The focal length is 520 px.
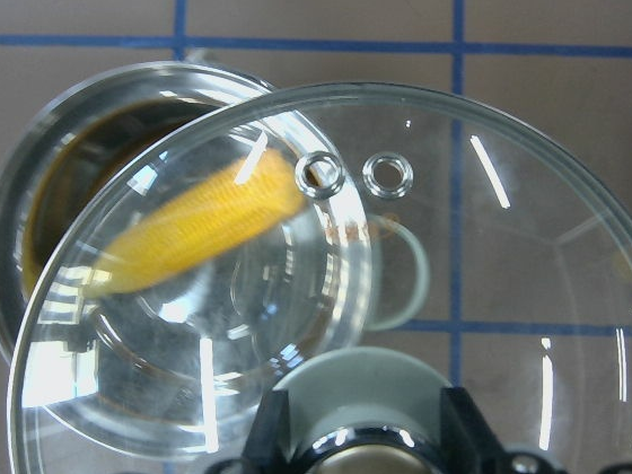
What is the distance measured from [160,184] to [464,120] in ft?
0.378

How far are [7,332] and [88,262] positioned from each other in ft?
0.679

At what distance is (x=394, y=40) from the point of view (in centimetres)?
45.0

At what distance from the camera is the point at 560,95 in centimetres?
44.8

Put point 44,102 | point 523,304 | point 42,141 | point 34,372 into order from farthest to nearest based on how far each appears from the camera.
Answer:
point 44,102
point 523,304
point 42,141
point 34,372

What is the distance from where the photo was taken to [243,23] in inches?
17.82

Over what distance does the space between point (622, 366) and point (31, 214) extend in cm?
37.0

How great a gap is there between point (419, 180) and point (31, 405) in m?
0.169

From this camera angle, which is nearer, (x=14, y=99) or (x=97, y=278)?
(x=97, y=278)

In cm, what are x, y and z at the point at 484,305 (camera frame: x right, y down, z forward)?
(14.3, 5.8, 44.1)

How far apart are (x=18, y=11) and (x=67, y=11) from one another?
4.3cm

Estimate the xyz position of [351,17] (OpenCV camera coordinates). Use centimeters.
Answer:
(3.1, -19.2, 45.0)

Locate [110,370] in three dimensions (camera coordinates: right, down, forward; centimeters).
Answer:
(-8.0, 5.2, 20.6)

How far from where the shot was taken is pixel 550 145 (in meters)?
0.182

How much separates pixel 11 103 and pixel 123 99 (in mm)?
163

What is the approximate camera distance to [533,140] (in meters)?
0.183

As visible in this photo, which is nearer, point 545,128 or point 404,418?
point 404,418

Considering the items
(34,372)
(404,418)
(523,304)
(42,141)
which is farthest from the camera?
(523,304)

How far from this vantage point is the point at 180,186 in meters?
0.202

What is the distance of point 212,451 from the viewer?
0.227m

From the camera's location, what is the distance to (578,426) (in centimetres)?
21.2

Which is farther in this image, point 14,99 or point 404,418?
point 14,99

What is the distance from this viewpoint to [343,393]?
144mm
